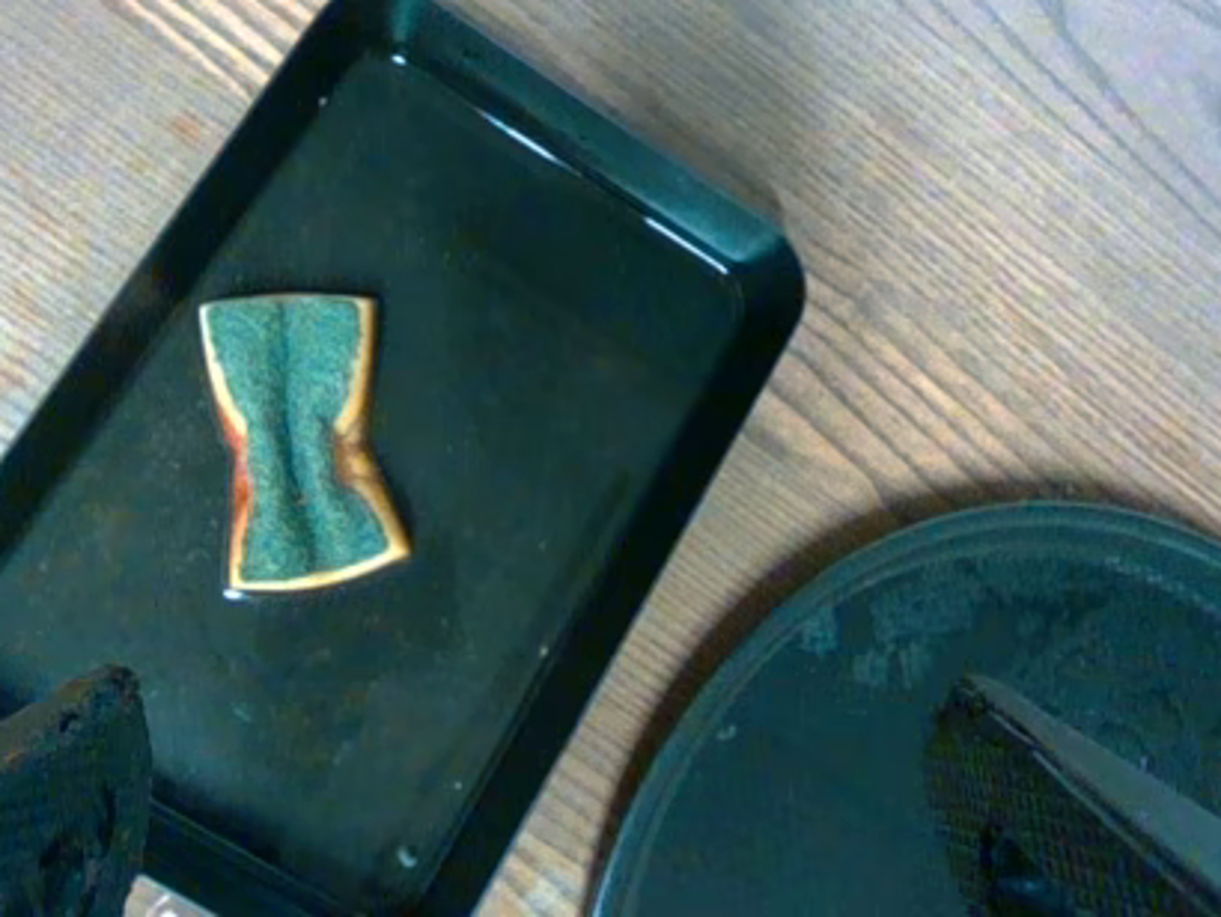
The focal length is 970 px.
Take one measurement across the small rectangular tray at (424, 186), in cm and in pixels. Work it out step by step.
True size ≈ 18.9 cm
Edges: (100, 326), (607, 666)
Size in the image = sqrt((607 - 100)^2 + (666 - 326)^2) = 610 px
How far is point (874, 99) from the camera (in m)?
0.386
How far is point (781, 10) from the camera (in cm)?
38.3
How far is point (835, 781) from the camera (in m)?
0.345
